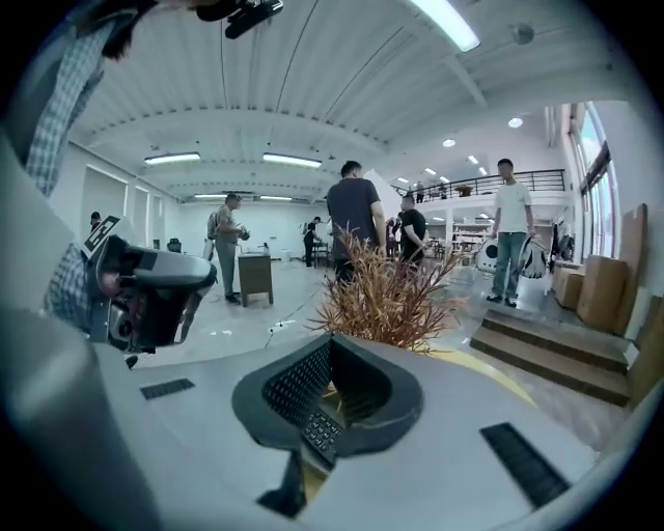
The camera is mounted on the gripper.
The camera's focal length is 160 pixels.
> Between point (x=252, y=199) and point (x=188, y=274), what's the distance?
1) 9.60 m
2) 5.86 m
2)
> Tell me which of point (x=259, y=339) and point (x=292, y=205) is more distant from the lens.
1) point (x=259, y=339)
2) point (x=292, y=205)
2)
> Which object lies further away from the lens, point (x=300, y=230) or point (x=395, y=134)?
1) point (x=300, y=230)
2) point (x=395, y=134)
1)
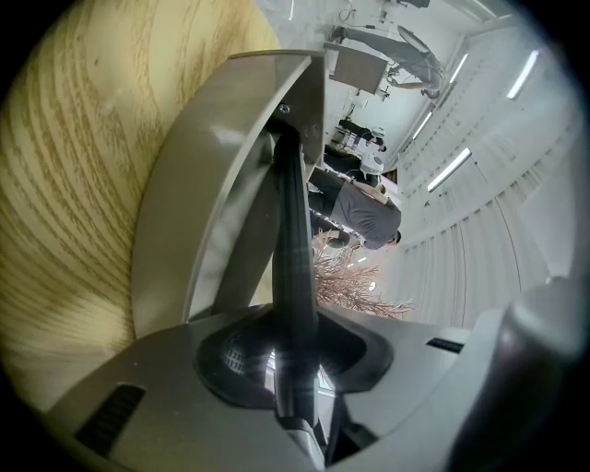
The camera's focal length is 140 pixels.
> Between point (x=397, y=133) and point (x=354, y=139), what's the distance?
1) 2.11 m
2) 3.56 m
3) 6.00 m
4) 1.25 m
1)
> Tell me which of point (x=354, y=139) and point (x=417, y=215) is more distant from the lens.
1) point (x=417, y=215)
2) point (x=354, y=139)
2)
> Which object lies further away from the lens, point (x=397, y=133) or point (x=415, y=246)?
1) point (x=415, y=246)
2) point (x=397, y=133)
2)
